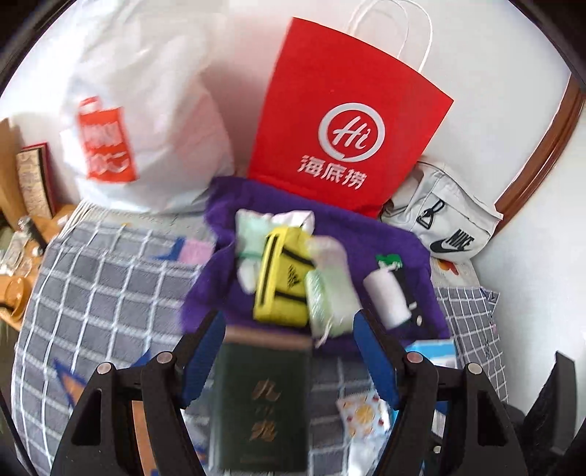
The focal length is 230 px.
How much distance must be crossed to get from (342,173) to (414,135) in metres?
0.12

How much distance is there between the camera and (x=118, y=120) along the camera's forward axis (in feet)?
0.42

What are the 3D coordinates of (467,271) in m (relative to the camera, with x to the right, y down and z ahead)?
(0.481, 0.046, 0.466)

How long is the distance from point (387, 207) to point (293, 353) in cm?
33.4

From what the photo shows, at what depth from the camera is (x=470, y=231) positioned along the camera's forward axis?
360 mm

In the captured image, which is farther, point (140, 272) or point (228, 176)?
point (228, 176)

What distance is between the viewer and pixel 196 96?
0.534 ft

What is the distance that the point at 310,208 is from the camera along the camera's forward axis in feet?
1.07

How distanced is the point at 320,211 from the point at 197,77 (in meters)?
0.24

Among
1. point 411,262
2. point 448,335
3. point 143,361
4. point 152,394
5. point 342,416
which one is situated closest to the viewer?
point 152,394

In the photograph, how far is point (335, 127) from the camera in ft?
0.79

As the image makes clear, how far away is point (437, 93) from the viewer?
182mm

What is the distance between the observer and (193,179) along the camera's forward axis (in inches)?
9.39

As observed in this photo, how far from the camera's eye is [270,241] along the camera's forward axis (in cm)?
24.0

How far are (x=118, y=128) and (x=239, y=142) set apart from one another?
24.2 centimetres

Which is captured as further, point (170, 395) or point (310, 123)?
point (310, 123)

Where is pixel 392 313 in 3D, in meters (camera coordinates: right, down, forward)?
(0.134, 0.077, 0.266)
